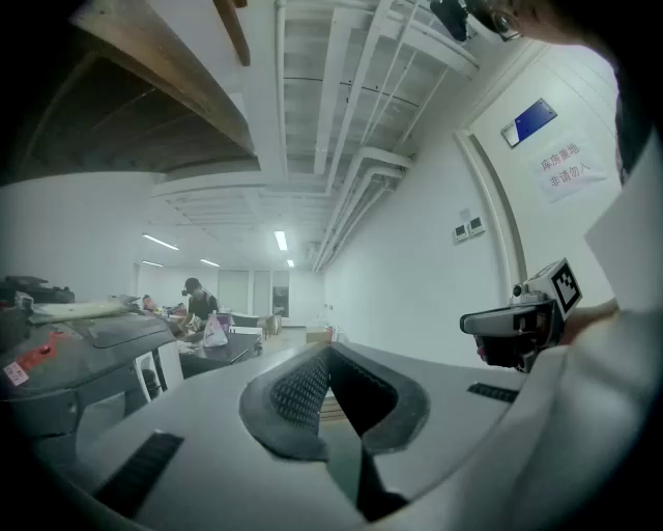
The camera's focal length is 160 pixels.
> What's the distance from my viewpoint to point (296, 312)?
about 4.79 metres
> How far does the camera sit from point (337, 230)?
about 2.50 metres
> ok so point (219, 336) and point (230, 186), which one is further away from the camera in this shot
point (230, 186)
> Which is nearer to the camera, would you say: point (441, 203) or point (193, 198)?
point (441, 203)
